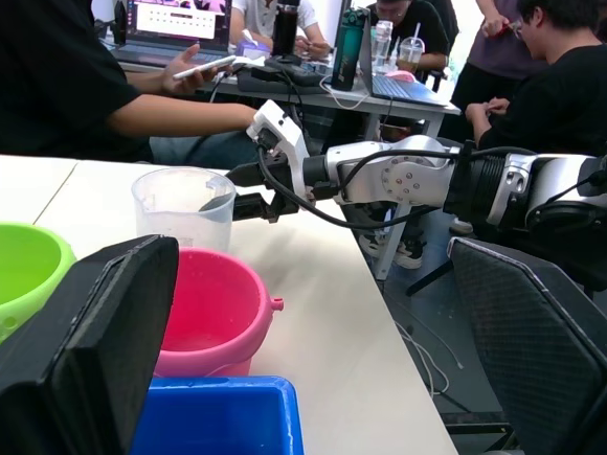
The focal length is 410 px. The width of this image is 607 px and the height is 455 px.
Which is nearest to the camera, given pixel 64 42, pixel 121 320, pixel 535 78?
pixel 121 320

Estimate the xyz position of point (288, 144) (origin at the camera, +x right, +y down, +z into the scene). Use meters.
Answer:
(-0.016, -0.082, 0.410)

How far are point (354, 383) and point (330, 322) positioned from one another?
0.243 ft

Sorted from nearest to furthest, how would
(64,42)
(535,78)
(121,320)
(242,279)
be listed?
(121,320)
(242,279)
(64,42)
(535,78)

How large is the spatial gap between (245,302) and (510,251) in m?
0.252

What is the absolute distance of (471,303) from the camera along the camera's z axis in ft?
0.308

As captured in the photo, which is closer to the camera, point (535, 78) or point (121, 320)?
point (121, 320)

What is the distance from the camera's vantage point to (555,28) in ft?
3.311

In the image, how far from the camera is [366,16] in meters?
0.981

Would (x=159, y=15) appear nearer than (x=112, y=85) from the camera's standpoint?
No

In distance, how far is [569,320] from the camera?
0.064 meters

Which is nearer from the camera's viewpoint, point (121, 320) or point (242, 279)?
point (121, 320)

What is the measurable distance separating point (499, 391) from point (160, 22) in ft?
4.643

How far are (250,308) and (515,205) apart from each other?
246mm

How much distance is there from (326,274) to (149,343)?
0.416 metres

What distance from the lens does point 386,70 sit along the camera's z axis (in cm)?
125.0

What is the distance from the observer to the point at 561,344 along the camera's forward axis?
0.064 metres

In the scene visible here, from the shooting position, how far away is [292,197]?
41.7cm

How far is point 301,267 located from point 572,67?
90.6 cm

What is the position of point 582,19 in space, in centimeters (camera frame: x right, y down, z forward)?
(67.5, -50.4, 98.3)

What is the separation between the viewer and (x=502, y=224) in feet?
1.229

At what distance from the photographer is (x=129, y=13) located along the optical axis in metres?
1.220

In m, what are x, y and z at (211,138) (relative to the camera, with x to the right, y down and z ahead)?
(-0.212, -0.204, 0.944)
